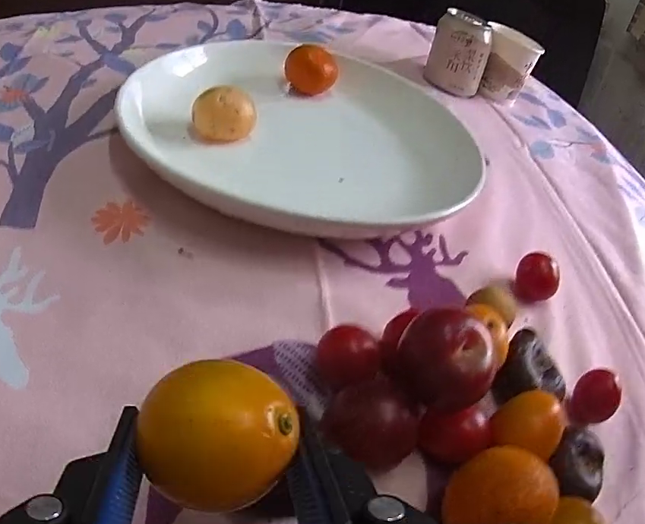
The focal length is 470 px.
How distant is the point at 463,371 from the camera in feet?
0.535

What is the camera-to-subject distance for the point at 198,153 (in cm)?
28.8

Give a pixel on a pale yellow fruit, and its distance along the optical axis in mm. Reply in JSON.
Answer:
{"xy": [224, 114], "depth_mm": 285}

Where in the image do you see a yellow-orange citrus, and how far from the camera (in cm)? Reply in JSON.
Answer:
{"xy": [218, 444], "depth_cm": 9.0}

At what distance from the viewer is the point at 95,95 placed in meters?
0.329

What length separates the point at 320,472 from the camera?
0.090m

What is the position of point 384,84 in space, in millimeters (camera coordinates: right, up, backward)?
(61, 157, -395)

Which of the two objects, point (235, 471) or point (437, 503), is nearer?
point (235, 471)

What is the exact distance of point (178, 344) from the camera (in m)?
0.197

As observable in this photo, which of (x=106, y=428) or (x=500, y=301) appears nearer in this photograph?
(x=106, y=428)

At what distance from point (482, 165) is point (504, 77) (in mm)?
259

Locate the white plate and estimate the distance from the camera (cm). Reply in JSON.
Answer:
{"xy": [372, 186], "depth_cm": 30.5}

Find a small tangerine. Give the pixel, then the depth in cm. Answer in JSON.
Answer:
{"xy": [311, 68], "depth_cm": 36.2}

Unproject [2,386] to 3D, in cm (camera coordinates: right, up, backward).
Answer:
(-13.2, -5.1, -15.6)

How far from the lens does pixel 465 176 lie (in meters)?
0.306

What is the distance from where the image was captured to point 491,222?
32.6cm

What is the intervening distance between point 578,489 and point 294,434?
160 mm

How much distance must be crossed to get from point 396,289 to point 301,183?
0.089 m

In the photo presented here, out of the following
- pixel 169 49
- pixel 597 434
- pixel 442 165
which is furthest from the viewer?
pixel 169 49

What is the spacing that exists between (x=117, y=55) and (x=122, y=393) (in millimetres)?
358

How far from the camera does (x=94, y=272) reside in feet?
0.692
